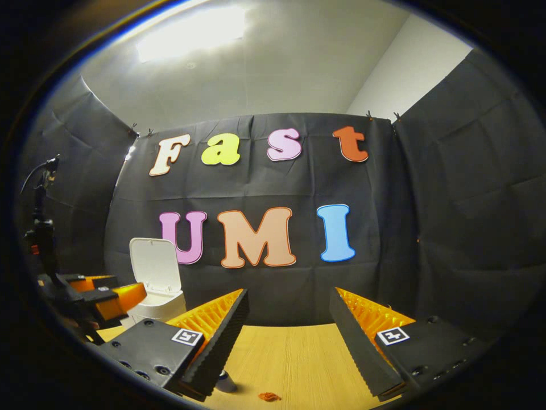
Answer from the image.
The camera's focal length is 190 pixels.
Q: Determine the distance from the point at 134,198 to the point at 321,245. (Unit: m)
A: 1.281 m
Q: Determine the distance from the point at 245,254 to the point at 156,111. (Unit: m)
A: 3.041 m
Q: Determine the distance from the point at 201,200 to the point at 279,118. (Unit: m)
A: 0.825 m
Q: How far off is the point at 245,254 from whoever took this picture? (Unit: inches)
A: 35.1 in
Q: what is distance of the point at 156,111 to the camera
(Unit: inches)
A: 88.5 in
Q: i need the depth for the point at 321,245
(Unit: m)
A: 0.869 m
